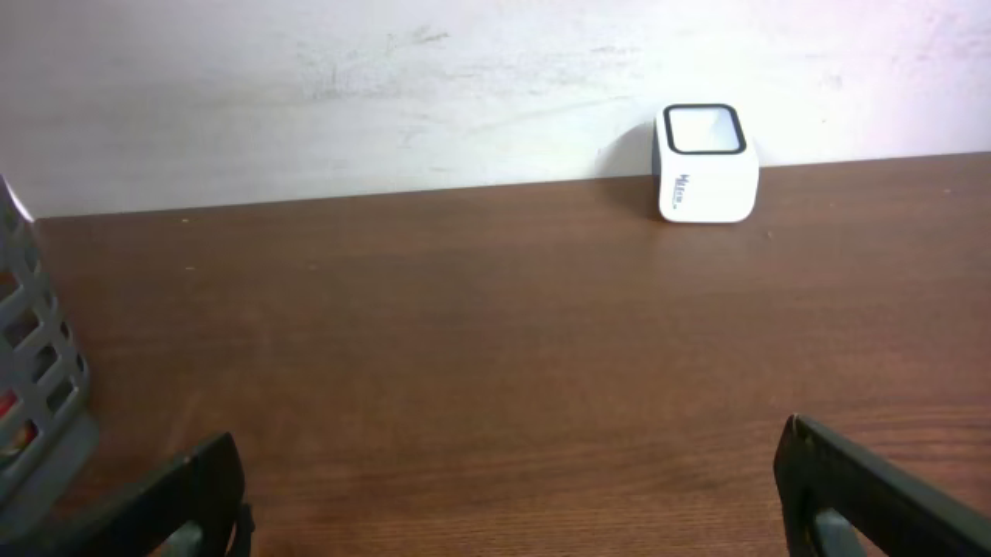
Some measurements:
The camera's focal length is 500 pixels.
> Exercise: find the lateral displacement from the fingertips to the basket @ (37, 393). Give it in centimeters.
left: 22.6 centimetres
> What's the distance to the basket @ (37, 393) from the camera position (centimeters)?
24.5 centimetres
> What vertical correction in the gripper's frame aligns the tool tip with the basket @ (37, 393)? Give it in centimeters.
down: 8.6 centimetres
